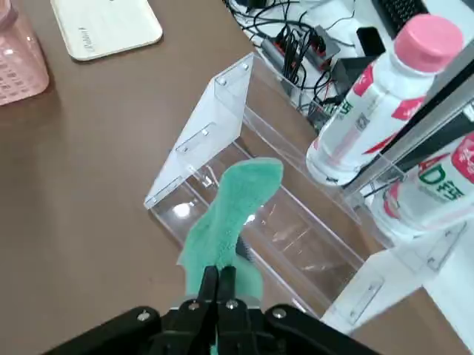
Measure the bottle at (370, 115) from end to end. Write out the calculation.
Real size ≈ 19.1 cm
Edges: (322, 182), (443, 18)
Size in the image = √((443 - 322)² + (182 - 18)²) = 204 px
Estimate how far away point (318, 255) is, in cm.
51.2
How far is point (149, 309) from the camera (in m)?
0.107
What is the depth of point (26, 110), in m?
0.575
